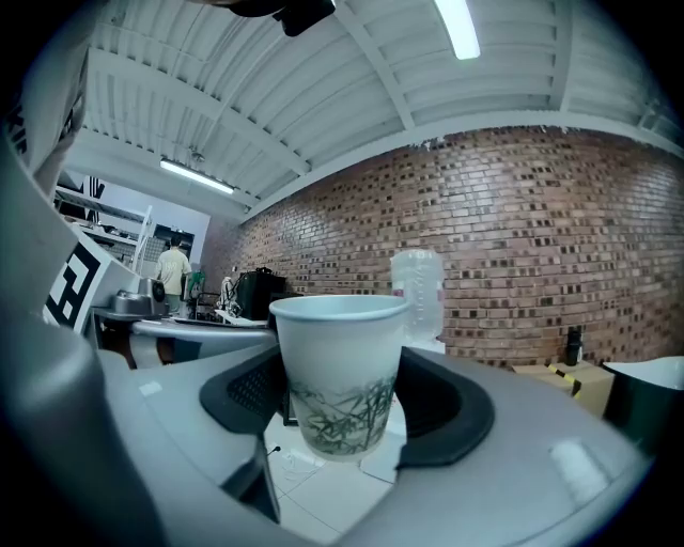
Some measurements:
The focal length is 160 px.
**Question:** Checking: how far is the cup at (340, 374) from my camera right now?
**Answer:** 5.5 cm.

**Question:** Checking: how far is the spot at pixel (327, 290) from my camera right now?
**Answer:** 143.8 cm.

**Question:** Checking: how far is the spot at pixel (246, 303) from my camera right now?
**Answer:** 147.1 cm.

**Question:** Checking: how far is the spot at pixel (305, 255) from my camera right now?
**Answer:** 169.8 cm.

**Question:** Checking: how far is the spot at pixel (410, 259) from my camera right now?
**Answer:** 70.5 cm.

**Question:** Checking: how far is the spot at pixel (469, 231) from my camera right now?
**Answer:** 85.3 cm.

